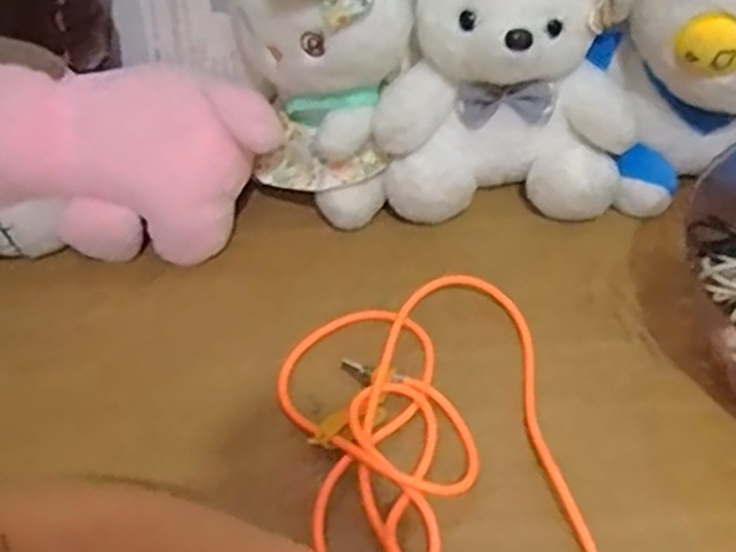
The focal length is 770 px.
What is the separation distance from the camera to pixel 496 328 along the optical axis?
509 mm

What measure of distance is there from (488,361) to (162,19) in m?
0.343

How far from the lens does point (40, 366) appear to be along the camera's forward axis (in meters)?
0.529

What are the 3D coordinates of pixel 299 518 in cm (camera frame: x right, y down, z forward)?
(-3.6, 13.3, 44.6)

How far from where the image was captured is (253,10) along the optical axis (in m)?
0.494

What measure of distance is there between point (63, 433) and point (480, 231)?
312 millimetres

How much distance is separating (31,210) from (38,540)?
26.8 centimetres

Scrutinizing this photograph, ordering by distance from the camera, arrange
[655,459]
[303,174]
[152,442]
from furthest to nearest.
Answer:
[303,174] → [152,442] → [655,459]

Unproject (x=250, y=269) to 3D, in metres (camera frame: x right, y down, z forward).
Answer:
(-0.083, -0.006, 0.566)

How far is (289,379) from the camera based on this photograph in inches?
19.58

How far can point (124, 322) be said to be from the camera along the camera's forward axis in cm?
54.9

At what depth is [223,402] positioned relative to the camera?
50.5 centimetres

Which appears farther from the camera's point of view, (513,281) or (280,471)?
(513,281)

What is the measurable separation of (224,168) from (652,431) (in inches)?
12.51

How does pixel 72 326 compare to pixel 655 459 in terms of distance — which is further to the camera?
pixel 72 326

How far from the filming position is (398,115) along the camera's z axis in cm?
52.7

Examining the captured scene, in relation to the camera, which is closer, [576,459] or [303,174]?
[576,459]

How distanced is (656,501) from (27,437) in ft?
1.236

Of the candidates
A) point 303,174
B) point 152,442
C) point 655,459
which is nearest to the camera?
point 655,459

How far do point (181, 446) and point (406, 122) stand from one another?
25.2 centimetres

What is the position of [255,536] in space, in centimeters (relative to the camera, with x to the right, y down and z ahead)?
(-4.6, 10.8, 34.1)

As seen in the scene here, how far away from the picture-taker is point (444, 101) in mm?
543

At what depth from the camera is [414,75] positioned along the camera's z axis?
53.8 cm
